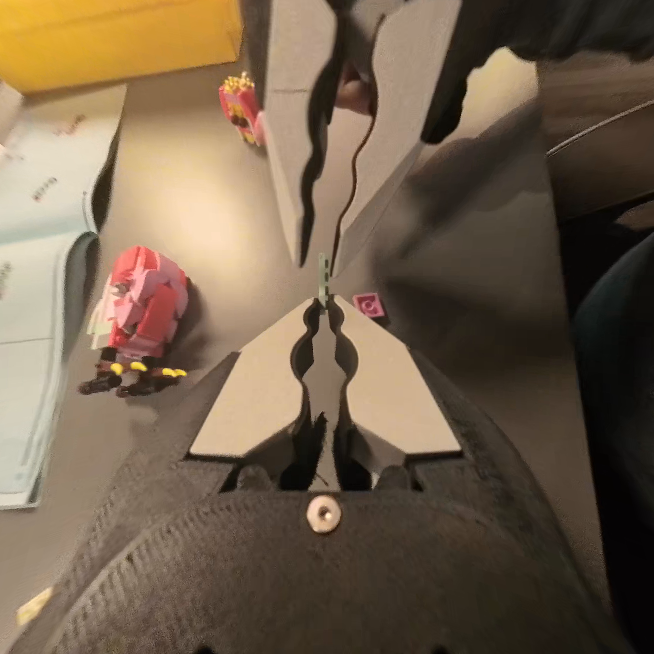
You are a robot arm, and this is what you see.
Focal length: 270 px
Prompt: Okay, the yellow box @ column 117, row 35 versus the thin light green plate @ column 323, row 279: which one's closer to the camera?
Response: the thin light green plate

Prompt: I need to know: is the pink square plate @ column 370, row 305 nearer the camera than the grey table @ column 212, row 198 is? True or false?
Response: true

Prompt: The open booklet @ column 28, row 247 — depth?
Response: 0.212 m

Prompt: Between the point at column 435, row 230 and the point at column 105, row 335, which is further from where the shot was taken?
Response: the point at column 435, row 230

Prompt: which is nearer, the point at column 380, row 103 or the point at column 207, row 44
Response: the point at column 380, row 103

